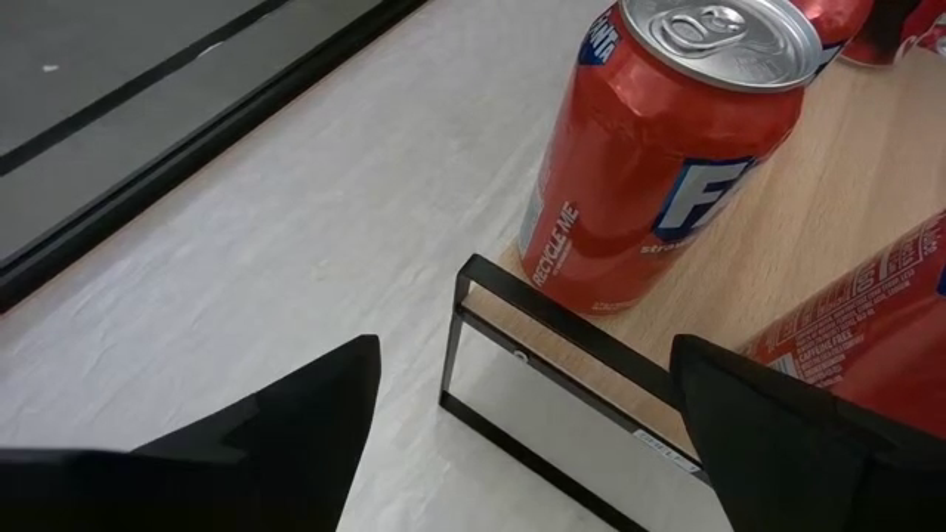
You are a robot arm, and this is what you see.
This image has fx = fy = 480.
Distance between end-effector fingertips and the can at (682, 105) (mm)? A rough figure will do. 73 millimeters
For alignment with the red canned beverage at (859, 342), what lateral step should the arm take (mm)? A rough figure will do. 97 millimeters right
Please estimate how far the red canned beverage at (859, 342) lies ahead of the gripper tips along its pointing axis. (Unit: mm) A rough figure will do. 22 millimeters
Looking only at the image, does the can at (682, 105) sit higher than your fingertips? yes
